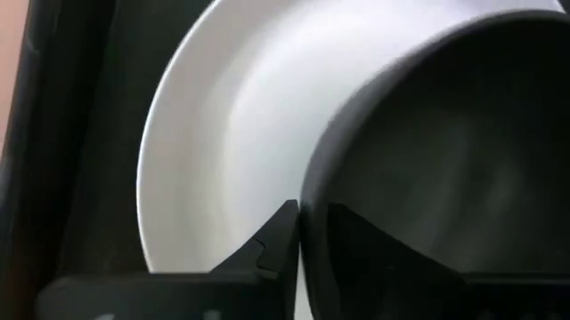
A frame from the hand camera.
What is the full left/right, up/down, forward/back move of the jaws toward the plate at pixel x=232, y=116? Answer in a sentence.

The plate at pixel x=232, y=116 is 4cm left, 3cm up and 4cm forward.

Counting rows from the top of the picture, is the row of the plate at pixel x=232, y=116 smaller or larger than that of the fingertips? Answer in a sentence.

The row number is smaller for the plate at pixel x=232, y=116.

